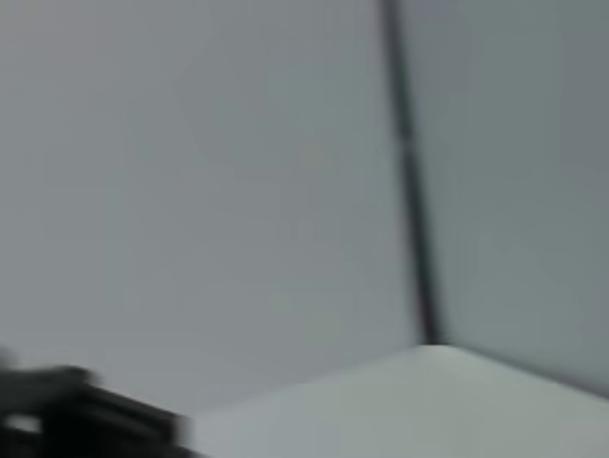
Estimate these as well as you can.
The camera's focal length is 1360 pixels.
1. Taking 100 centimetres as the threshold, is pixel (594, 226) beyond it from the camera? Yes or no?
no
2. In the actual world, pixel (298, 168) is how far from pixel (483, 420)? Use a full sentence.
The 3D distance between pixel (298, 168) and pixel (483, 420) comes to 22.4 centimetres.
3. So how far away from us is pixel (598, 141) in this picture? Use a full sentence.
The distance from the camera to pixel (598, 141) is 80.4 centimetres.
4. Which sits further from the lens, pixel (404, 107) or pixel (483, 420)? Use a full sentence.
In terms of distance to the camera, between pixel (483, 420) and pixel (404, 107) the larger belongs to pixel (404, 107).
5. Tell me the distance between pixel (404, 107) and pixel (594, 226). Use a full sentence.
The distance separating pixel (404, 107) and pixel (594, 226) is roughly 20.2 centimetres.
